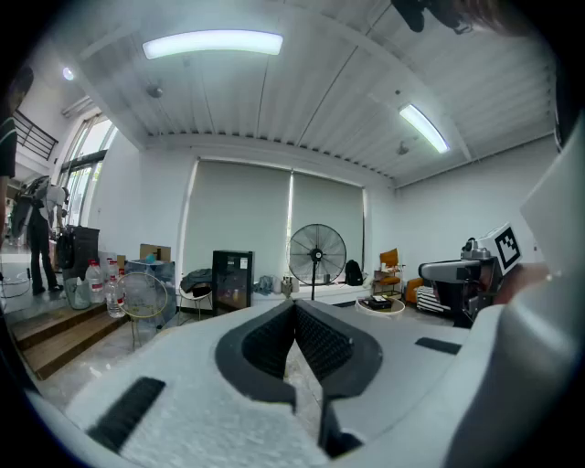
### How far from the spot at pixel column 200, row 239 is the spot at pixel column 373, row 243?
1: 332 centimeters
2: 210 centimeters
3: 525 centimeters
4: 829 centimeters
1

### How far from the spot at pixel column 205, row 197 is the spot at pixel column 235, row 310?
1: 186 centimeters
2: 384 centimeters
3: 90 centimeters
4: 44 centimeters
1

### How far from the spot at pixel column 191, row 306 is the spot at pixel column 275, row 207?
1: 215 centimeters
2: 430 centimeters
1

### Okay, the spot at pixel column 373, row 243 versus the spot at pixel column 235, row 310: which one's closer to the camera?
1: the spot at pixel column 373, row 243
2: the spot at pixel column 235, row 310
2

